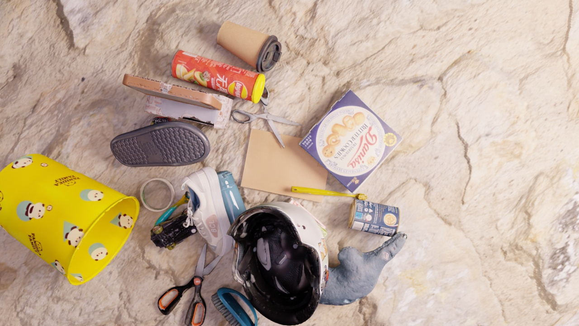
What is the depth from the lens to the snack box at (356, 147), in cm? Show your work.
Edges: (376, 114), (326, 169)
Real size parallel to the image plane ≈ 18.1 cm
Size in the image = sqrt((376 - 326)^2 + (169 - 114)^2) = 74 px
Focal length ≈ 420 px
Distance = focal length * real size / size in the image = 420 * 18.1 / 74 = 102.7 cm
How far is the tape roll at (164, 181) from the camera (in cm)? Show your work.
Edges: (139, 194), (175, 194)
Real size parallel to the image plane ≈ 9.0 cm
Size in the image = 175 - 139 = 36 px
Distance = focal length * real size / size in the image = 420 * 9.0 / 36 = 105.0 cm
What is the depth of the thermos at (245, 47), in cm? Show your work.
Edges: (222, 23), (277, 61)
Real size parallel to the image plane ≈ 15.8 cm
Size in the image = sqrt((277 - 222)^2 + (61 - 23)^2) = 67 px
Distance = focal length * real size / size in the image = 420 * 15.8 / 67 = 99.0 cm
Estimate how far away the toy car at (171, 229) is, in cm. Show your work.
Edges: (155, 245), (193, 224)
Real size parallel to the image plane ≈ 10.8 cm
Size in the image = sqrt((193 - 155)^2 + (245 - 224)^2) = 43 px
Distance = focal length * real size / size in the image = 420 * 10.8 / 43 = 105.5 cm
